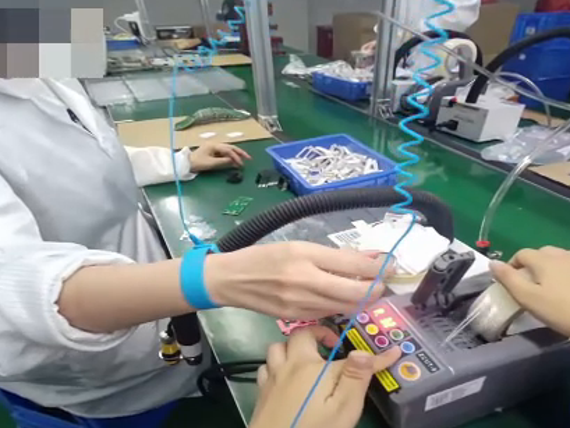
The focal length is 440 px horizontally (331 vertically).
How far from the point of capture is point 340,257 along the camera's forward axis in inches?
11.42

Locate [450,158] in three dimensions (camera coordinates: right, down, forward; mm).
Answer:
(465, -201, 1206)

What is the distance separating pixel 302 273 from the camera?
0.899 ft

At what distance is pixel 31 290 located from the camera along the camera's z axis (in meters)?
0.35

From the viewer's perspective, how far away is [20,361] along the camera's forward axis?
1.261 feet

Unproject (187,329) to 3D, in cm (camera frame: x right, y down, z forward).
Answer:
(-11.8, 18.8, 52.6)

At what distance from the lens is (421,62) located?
1615 mm

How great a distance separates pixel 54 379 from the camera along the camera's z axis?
0.78 m

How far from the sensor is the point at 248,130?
1224 mm

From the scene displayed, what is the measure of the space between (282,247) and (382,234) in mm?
213

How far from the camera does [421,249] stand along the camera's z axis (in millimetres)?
436

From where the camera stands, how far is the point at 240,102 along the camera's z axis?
1612 mm

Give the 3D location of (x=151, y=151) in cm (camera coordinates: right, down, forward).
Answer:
(-26.4, -16.1, 93.8)
